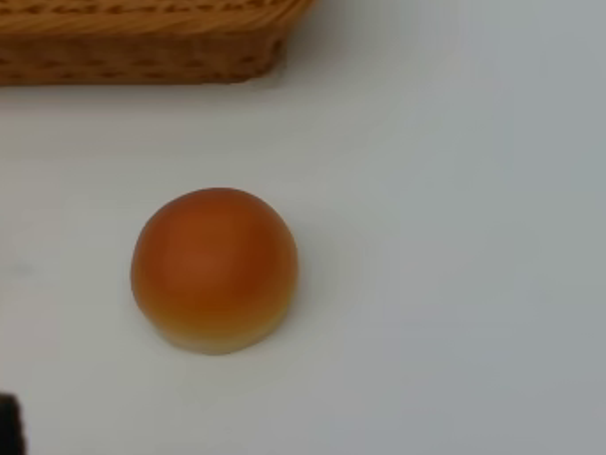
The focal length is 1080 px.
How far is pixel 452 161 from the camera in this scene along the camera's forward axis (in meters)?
0.510

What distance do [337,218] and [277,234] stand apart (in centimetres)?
6.0

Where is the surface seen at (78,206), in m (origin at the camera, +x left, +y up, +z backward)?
(0.102, 0.010, -0.507)

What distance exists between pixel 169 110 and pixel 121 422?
0.566ft

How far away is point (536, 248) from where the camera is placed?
0.473 m

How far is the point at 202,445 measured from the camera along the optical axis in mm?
425

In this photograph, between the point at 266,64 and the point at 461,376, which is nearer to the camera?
the point at 461,376

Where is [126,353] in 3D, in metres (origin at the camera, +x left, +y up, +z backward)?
(0.071, -0.051, -0.454)

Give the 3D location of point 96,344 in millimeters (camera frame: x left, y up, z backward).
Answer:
(84, -48, -459)

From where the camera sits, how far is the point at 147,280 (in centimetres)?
42.8

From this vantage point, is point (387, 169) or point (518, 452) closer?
point (518, 452)

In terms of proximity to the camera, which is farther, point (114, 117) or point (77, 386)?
point (114, 117)

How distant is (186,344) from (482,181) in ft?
0.517

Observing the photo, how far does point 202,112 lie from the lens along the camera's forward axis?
54.2 centimetres

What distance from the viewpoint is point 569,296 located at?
0.455 metres

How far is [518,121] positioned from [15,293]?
245mm

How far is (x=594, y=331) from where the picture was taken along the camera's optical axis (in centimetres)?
44.3

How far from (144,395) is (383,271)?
112mm

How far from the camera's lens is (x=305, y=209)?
49.7 centimetres

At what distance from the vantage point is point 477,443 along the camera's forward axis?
16.34 inches
